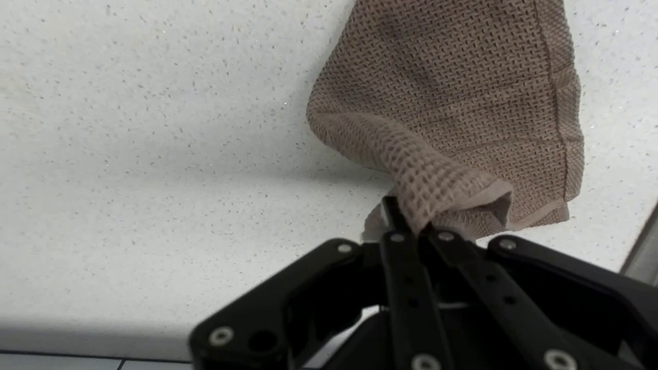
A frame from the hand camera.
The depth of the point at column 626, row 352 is 9.5 cm.
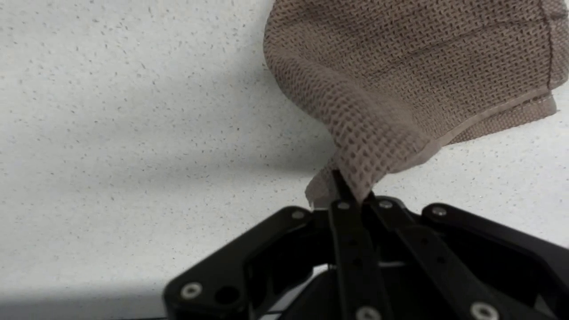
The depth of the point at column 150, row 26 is 25.4 cm.
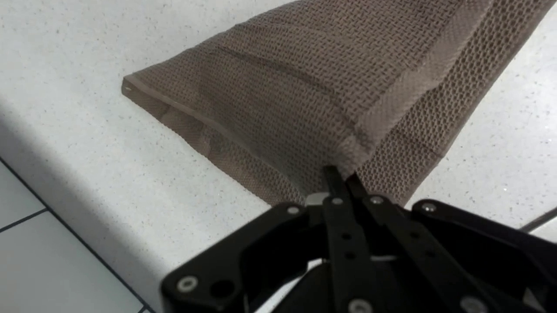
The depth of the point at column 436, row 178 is 31.2 cm.
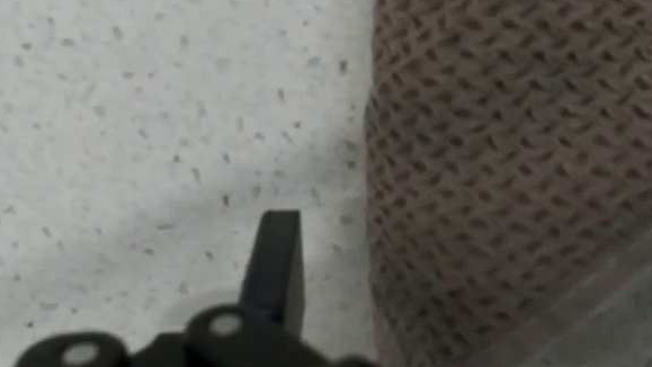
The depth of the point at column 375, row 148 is 15.9 cm.
